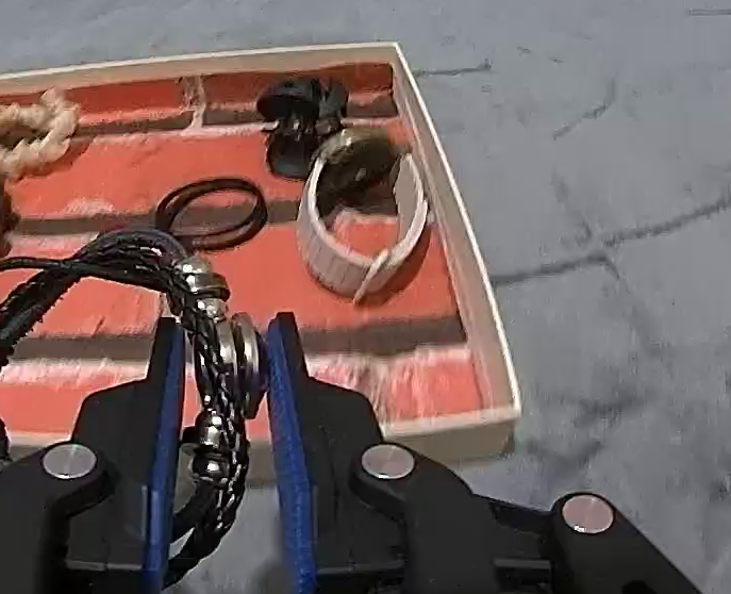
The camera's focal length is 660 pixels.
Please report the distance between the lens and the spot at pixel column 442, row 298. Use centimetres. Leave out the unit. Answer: 28.0
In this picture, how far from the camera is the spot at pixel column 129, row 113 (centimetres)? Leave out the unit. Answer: 35.9
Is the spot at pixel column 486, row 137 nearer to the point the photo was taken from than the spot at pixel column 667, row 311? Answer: no
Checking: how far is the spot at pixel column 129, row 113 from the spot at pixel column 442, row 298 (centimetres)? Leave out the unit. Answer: 21.7
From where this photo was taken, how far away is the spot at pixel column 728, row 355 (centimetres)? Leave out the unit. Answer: 26.0
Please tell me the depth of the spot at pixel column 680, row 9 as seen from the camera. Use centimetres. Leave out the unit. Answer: 45.8
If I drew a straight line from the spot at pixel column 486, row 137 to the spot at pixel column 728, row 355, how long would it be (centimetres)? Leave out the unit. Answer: 18.0
